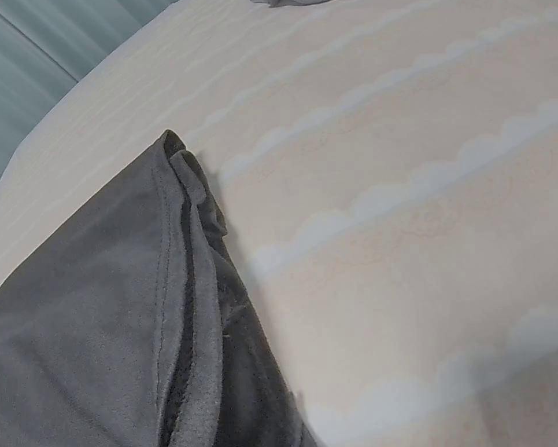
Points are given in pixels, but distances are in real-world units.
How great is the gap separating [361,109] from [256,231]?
0.096 metres

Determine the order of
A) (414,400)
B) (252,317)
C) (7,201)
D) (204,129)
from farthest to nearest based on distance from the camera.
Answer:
1. (7,201)
2. (204,129)
3. (252,317)
4. (414,400)

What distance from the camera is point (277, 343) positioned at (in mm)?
114

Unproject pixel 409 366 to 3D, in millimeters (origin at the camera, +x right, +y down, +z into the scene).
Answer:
(46, 43, 94)

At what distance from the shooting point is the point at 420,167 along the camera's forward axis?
14.4 centimetres

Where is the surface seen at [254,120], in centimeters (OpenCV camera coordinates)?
(-1.5, -7.3, 21.8)

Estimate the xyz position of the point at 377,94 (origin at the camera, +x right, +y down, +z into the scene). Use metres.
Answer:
(0.061, -0.077, 0.185)

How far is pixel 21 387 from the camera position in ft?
0.396

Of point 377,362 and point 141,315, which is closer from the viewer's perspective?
point 377,362

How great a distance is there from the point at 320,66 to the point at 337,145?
9.5 cm

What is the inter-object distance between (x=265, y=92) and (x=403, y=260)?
0.171 metres

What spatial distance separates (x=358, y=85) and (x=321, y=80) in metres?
0.031

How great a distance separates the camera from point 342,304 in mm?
116

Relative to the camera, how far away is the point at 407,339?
100mm

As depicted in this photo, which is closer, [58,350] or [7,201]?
[58,350]

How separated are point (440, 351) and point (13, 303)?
11.04 inches

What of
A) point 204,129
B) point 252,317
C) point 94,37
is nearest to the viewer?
point 252,317

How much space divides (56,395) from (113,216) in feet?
0.394

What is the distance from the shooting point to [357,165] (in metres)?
0.157

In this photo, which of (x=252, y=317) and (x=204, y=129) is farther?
(x=204, y=129)

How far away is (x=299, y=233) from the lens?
14.4cm

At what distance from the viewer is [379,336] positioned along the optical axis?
0.104 meters

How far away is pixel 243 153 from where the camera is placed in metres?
0.199
